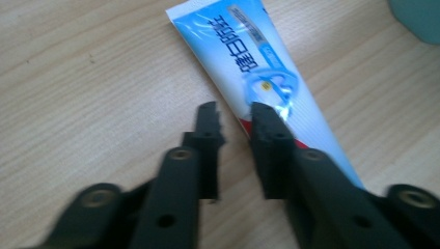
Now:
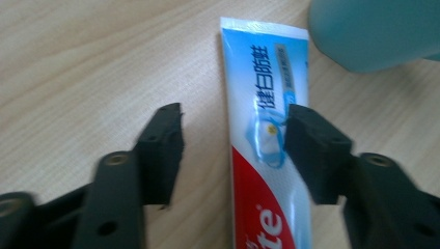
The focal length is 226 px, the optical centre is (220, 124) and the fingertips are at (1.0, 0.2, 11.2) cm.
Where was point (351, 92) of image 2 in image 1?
[420, 61]
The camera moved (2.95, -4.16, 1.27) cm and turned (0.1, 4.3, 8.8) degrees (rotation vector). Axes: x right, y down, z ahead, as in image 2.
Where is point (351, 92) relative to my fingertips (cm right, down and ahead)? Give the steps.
In image 1: (420, 61)
Lens distortion: small
Corrected for the turn = (420, 61) rotated by (-0.1, -4.3, -8.8) degrees = (381, 38)
Parallax in y = 38 - 92 = -54 px
Pixels from centre = 38 - 124 = -86 px
Depth = (focal length × move down - pixels from centre × move ahead) / parallax = (226 × (-4.16) - (-86) × 1.27) / (-54) = (-940.16 - (-109.22)) / (-54) = -830.94 / (-54) = 15.4 cm
Right of the camera = (x - centre x) × depth / focal length = (351 - 220) × 15.4 / 226 = 8.9 cm
Down from the camera = (y - centre y) × depth / focal length = (92 - 124) × 15.4 / 226 = -2.2 cm
Offset = (right, down, depth) - fingertips = (8.9, -2.2, 15.4) - (1.0, 0.2, 11.2) = (7.9, -2.4, 4.2) cm
Would closing now pinch that exact spot? no
